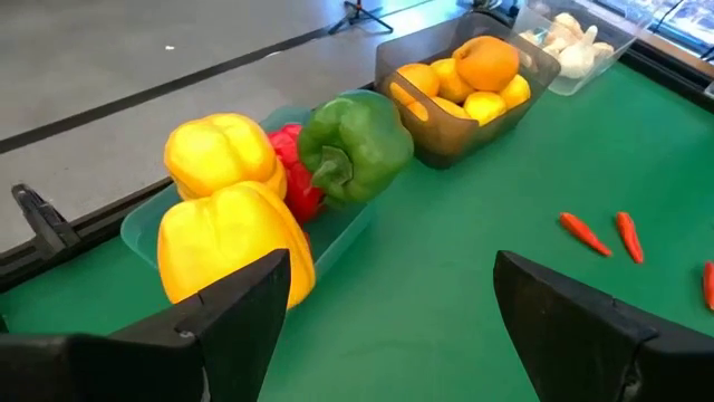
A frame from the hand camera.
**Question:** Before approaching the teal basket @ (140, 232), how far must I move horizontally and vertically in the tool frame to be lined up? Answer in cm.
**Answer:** left by 16.1 centimetres, down by 4.7 centimetres

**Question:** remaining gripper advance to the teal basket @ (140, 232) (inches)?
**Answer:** 5.0 inches

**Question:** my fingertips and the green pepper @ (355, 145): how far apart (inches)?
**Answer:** 5.4 inches

